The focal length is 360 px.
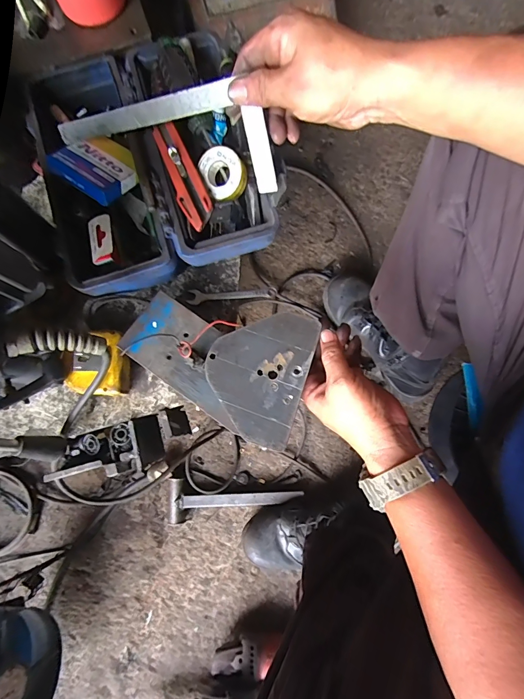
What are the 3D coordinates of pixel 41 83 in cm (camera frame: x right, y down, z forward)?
(-26.3, -31.6, 42.8)

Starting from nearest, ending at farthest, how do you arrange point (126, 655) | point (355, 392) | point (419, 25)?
1. point (355, 392)
2. point (126, 655)
3. point (419, 25)

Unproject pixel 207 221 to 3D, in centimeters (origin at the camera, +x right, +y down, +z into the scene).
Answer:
(-6.0, -14.0, 39.3)

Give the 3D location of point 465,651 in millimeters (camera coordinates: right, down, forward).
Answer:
(139, 206, 245)

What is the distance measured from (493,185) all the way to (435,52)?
0.14 meters

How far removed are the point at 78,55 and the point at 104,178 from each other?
0.17 metres

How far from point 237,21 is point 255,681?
1.01m

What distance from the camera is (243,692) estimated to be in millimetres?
570

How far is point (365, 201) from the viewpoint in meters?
0.79

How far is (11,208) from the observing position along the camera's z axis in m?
0.36

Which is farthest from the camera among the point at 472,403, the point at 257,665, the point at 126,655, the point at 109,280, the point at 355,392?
the point at 126,655

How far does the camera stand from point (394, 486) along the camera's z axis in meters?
0.31

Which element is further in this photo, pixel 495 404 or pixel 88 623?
pixel 88 623

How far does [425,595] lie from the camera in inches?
10.97

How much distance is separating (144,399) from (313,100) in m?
0.35

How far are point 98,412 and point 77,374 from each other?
0.06 meters

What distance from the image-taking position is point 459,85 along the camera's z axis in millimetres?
267

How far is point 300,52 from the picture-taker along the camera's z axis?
0.27m

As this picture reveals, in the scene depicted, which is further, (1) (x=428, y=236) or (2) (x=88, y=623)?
(2) (x=88, y=623)

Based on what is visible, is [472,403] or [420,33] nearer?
[472,403]

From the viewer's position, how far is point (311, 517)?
0.62 m

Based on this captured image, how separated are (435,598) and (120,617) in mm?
636

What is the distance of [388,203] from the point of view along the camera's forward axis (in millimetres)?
793
